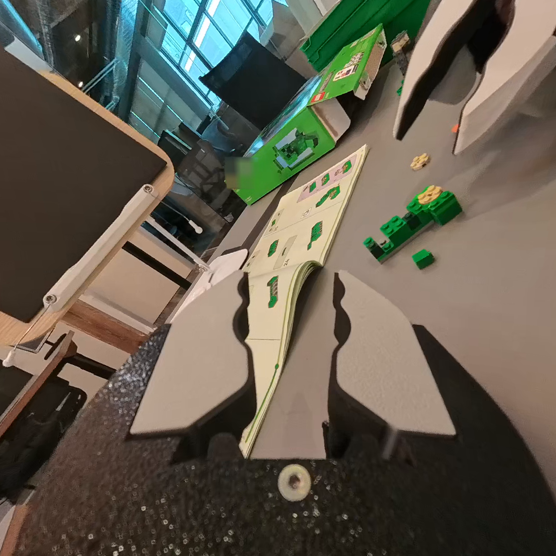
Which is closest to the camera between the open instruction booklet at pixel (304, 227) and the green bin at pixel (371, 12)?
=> the open instruction booklet
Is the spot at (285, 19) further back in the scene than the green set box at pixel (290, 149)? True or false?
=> true
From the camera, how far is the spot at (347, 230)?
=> about 27.8 cm
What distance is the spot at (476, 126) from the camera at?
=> about 15.0 cm
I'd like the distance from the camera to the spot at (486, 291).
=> about 14.0 cm
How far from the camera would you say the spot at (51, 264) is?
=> about 36.5 cm
